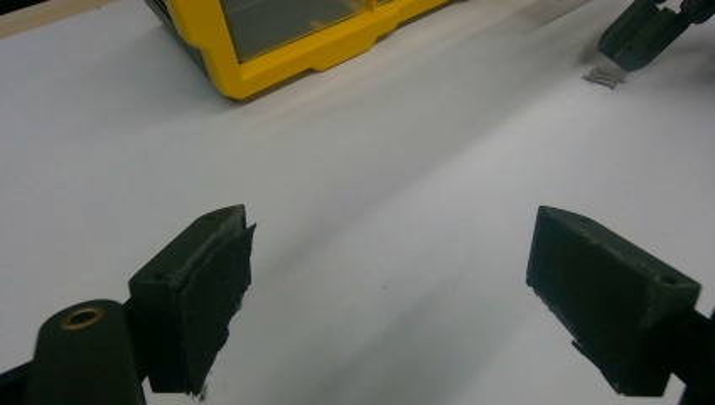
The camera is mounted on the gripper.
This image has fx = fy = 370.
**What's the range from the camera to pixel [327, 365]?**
Somewhere near 6.7 inches.

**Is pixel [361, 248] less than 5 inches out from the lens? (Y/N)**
N

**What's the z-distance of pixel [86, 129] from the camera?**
Depth: 10.2 inches.

